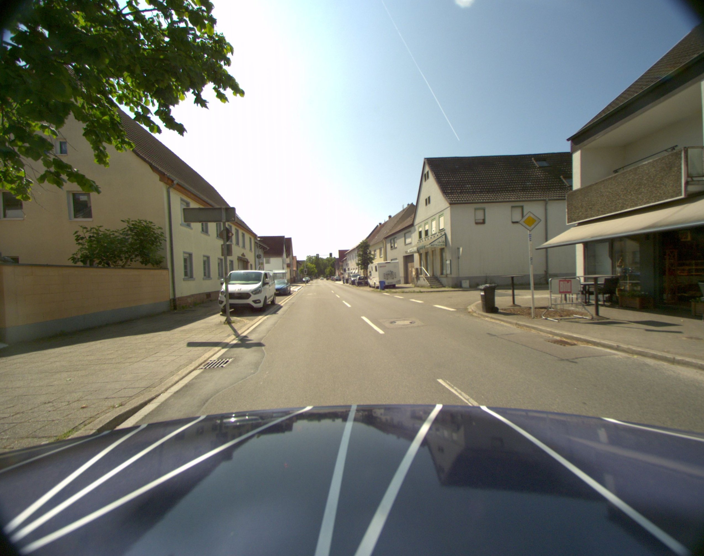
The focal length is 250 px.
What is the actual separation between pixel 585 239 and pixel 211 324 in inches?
519

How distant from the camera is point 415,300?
15297 mm

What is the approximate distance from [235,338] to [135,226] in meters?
9.50

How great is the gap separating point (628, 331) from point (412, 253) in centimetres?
2211

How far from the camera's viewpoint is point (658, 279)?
23.9ft

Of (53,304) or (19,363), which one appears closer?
(19,363)

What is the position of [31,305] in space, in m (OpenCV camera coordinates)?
(-8.29, 0.70, 6.63)

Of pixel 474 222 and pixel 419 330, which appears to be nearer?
pixel 419 330

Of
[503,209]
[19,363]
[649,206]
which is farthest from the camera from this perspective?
[503,209]

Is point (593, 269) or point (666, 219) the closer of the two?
point (666, 219)

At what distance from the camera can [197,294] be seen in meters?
15.9

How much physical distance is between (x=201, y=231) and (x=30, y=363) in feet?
44.6

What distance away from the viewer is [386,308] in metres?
12.3

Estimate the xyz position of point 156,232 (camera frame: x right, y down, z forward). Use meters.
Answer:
(-9.35, -2.17, 12.18)

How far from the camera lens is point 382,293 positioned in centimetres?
2129

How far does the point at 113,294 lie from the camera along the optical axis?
919cm

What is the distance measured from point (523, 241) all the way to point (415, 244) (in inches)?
427

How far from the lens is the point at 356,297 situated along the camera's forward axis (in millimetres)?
18509

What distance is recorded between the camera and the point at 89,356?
18.3 ft

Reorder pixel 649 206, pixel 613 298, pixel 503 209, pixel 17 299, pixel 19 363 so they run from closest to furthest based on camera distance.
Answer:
pixel 19 363 → pixel 17 299 → pixel 649 206 → pixel 613 298 → pixel 503 209

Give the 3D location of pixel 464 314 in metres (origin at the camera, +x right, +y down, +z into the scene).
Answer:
(4.31, 1.42, 9.53)

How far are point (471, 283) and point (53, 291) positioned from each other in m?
22.3

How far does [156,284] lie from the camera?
11559 mm
